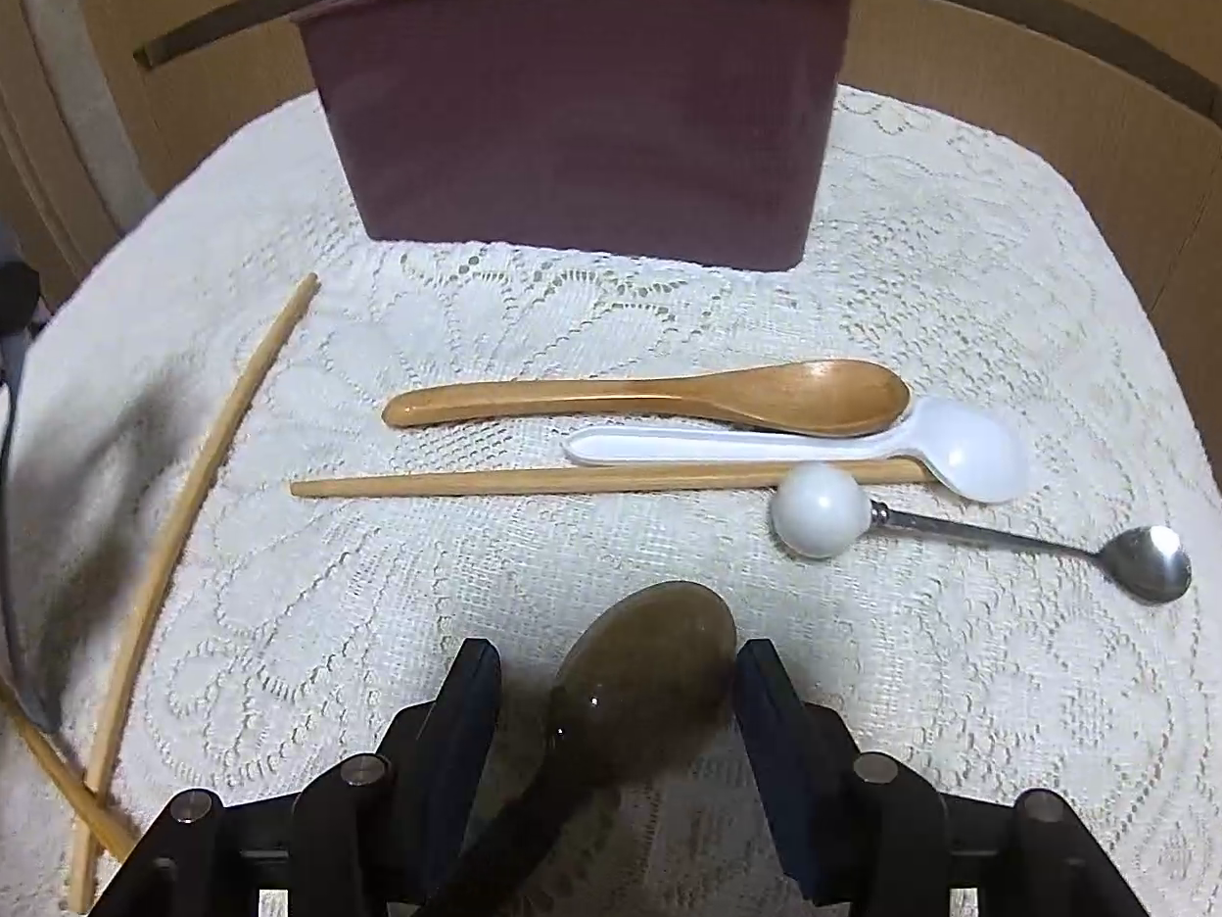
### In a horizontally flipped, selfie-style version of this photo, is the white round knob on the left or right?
Left

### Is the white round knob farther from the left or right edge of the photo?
Left

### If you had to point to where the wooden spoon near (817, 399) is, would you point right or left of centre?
Right

